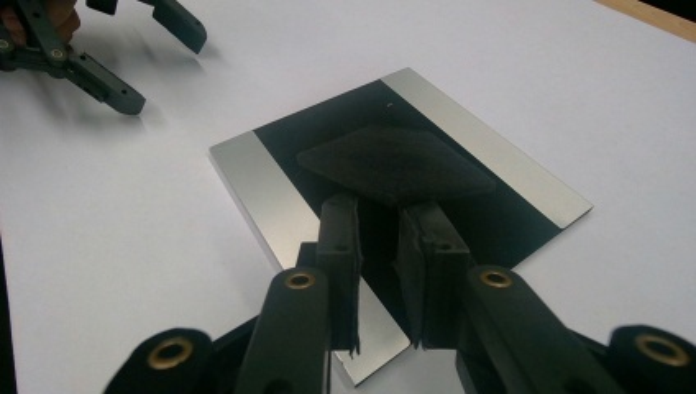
How far is the flat square plate at 248,174 from where the picture was taken? 8.2 inches
What's the z-distance of the point at 334,179 from the camera? 8.0 inches
What distance separates the point at 467,237 from the camera? 7.2 inches
The point at 348,22 further away than the point at 427,368? yes
distance camera the point at 150,166 8.4 inches
